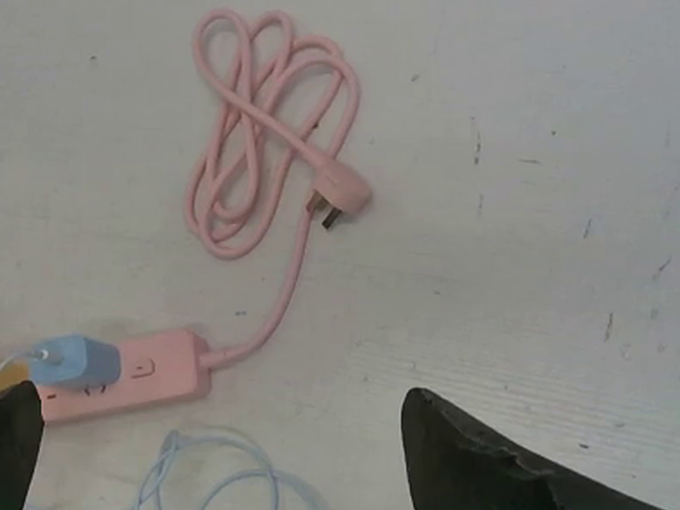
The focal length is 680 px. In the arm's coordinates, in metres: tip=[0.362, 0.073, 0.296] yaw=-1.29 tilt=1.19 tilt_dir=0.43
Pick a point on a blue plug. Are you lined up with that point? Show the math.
Blue plug: pixel (73, 360)
Going straight down, the gripper lands at: (400, 475)
Error right in the image ≈ -0.184 m
Error up in the image ≈ 0.068 m
Image right, in the arm's axes = (cos(yaw), sin(yaw)) = (cos(-1.29), sin(-1.29)) = (0.277, -0.961)
Image up, in the arm's axes = (-sin(yaw), cos(yaw)) = (0.961, 0.277)
Move = error right × image right + error up × image up = -0.184 × (0.277, -0.961) + 0.068 × (0.961, 0.277) = (0.014, 0.196) m
Target = tip + move = (0.362, 0.073) + (0.014, 0.196) = (0.376, 0.269) m
Length of the move = √(0.014² + 0.196²) = 0.196 m
Lined up (within 0.02 m)? 0.196 ≥ 0.02, so no
